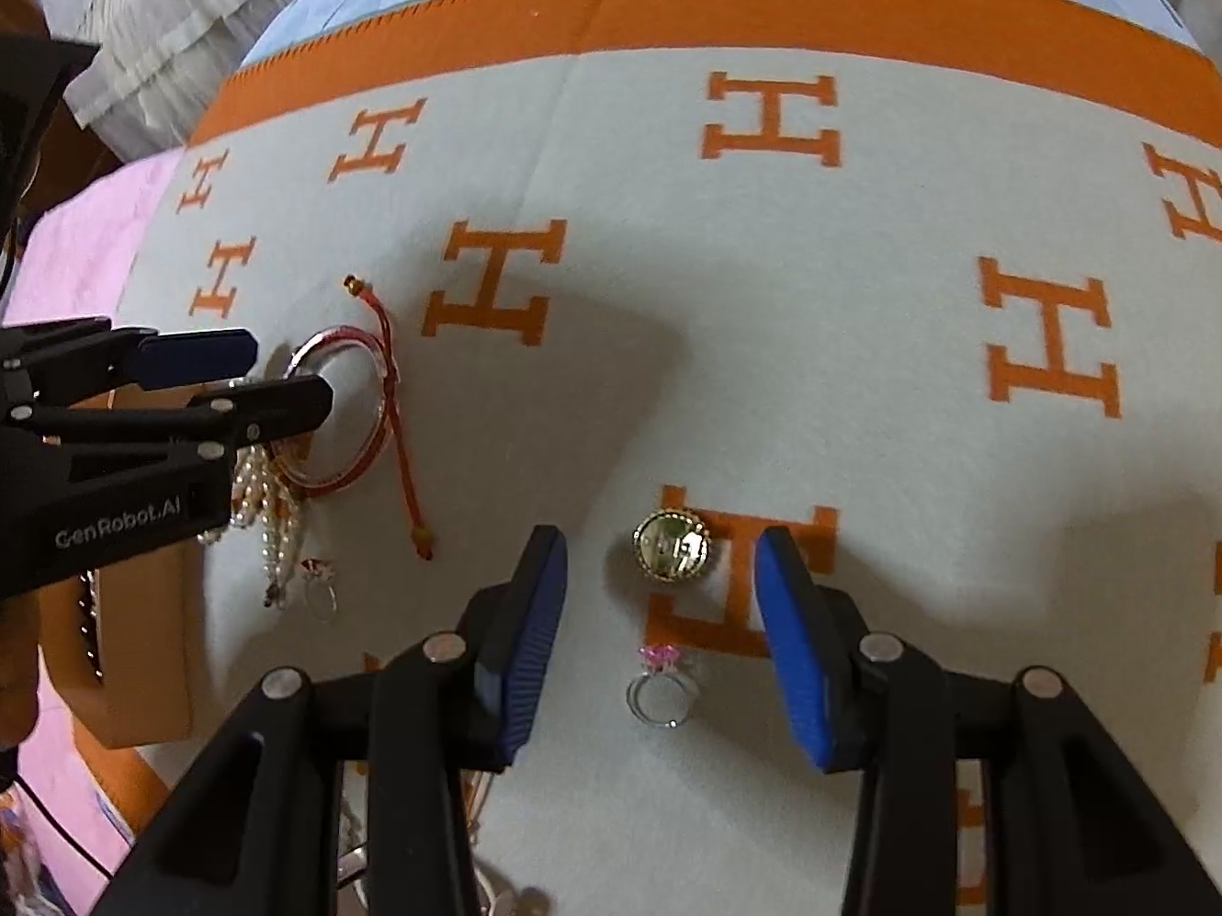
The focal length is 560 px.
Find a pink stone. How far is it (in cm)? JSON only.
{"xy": [659, 690], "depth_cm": 12.9}
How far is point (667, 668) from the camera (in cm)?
13.0
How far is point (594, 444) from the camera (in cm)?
15.1
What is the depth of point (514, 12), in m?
0.222
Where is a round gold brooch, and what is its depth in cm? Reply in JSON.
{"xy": [673, 543], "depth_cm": 13.9}
